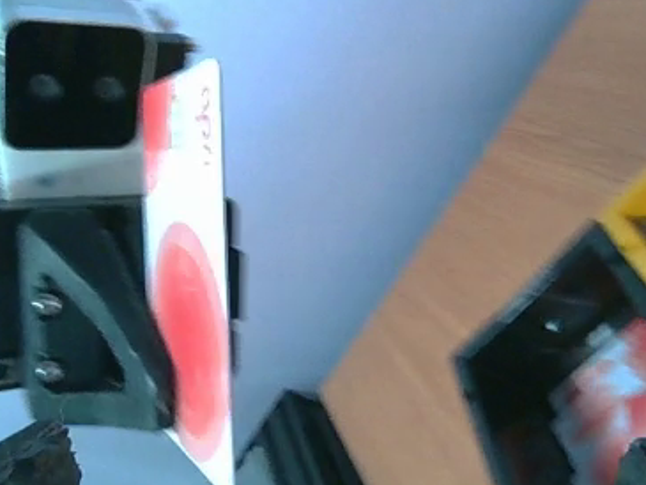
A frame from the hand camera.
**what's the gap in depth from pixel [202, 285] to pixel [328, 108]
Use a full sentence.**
Along the viewing axis, pixel [328, 108] lies beyond pixel [202, 285] by 529 mm.

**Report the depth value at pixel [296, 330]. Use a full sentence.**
From where the picture was taken, pixel [296, 330] is about 746 mm away.

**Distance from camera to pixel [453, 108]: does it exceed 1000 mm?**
No

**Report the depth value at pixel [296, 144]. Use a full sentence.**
Pixel [296, 144] is at a depth of 678 mm.

